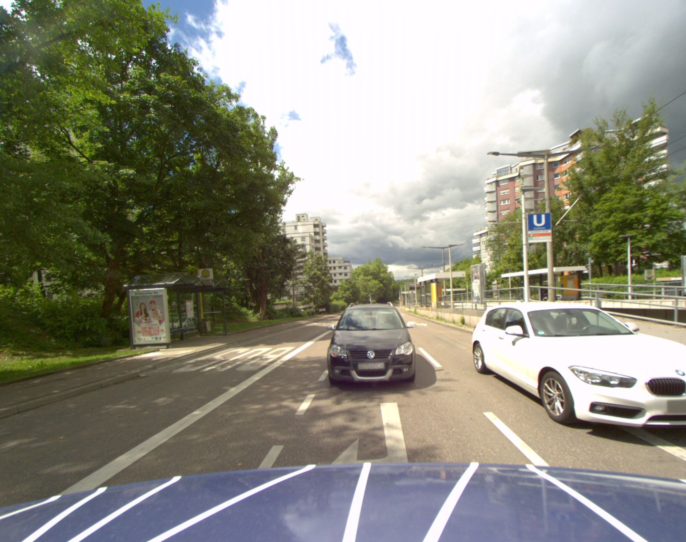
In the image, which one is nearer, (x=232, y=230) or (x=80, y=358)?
(x=80, y=358)

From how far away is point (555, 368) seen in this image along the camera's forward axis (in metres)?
3.46

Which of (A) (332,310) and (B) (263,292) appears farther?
(A) (332,310)

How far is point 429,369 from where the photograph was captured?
7196mm

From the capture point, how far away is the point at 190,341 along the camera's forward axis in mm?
15408

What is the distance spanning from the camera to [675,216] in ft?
121

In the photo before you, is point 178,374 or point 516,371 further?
point 178,374

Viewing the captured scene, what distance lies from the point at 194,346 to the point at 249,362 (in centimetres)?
497

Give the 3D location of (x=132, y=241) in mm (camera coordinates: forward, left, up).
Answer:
(14566, 8896, 1134)

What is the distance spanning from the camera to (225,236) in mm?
16297

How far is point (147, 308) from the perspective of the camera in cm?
1192

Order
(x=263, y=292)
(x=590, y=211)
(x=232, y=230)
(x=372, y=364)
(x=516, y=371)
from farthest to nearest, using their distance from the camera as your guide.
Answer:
(x=590, y=211), (x=263, y=292), (x=232, y=230), (x=372, y=364), (x=516, y=371)

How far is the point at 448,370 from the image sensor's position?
279 inches

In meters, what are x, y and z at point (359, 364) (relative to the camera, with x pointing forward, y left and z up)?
(5.18, -0.29, -1.59)

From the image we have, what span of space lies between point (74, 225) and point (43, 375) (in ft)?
13.9

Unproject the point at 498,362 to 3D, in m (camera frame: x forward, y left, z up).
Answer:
(5.04, -2.65, -1.56)

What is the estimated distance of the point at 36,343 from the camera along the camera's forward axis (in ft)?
41.7

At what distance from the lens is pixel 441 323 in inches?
775

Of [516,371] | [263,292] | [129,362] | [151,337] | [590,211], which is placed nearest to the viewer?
[516,371]

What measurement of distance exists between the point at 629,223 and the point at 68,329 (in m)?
52.5

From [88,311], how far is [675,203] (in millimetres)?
56626

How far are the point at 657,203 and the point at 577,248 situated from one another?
10482 millimetres

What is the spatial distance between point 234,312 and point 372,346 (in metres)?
26.2
